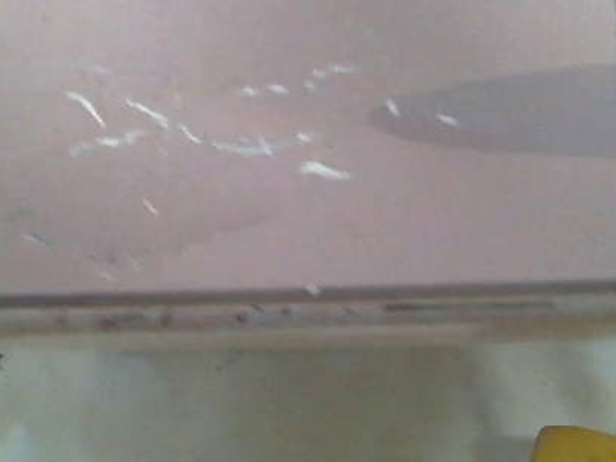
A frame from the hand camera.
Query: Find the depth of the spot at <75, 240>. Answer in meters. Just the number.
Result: 0.061
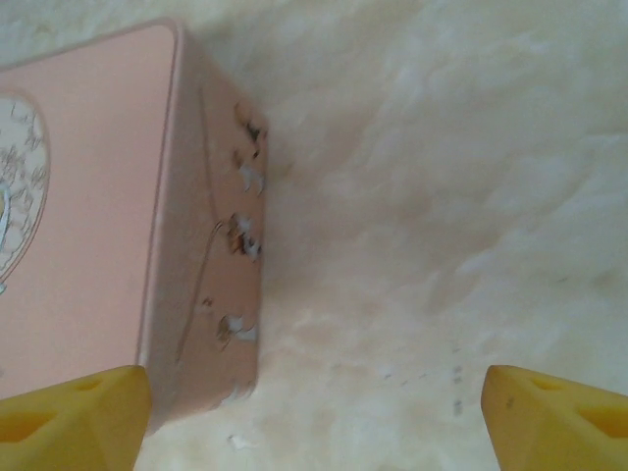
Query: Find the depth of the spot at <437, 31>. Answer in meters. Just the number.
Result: 0.217
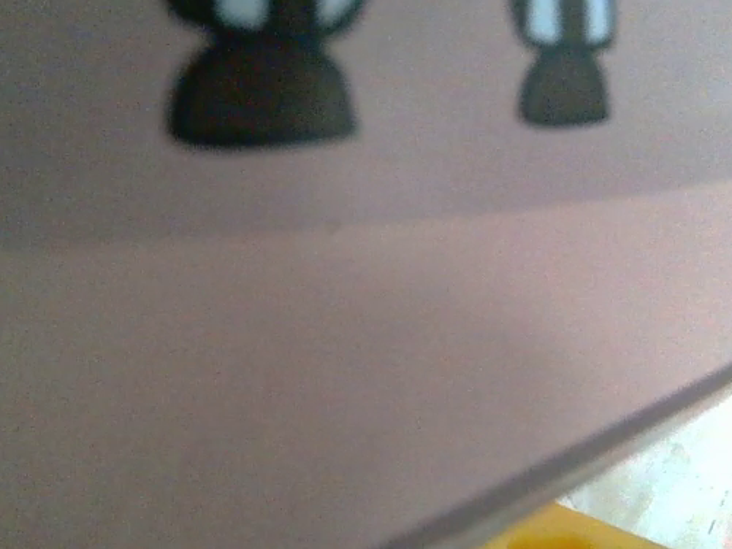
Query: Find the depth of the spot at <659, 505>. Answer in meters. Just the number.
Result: 0.214
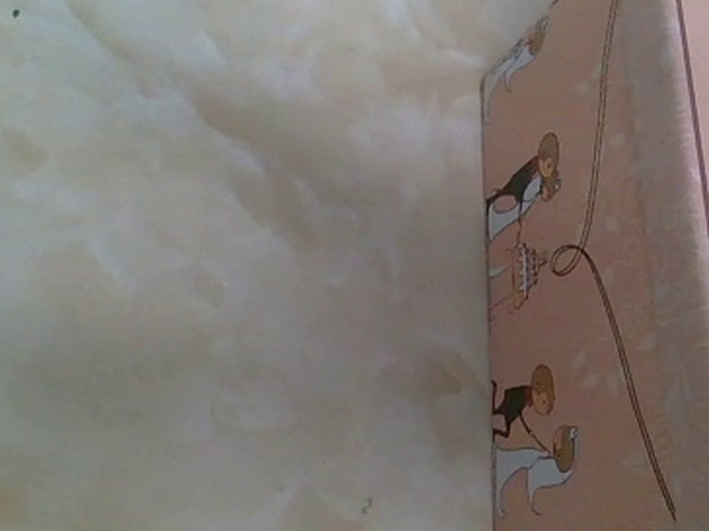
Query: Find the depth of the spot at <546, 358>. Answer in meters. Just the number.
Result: 0.188
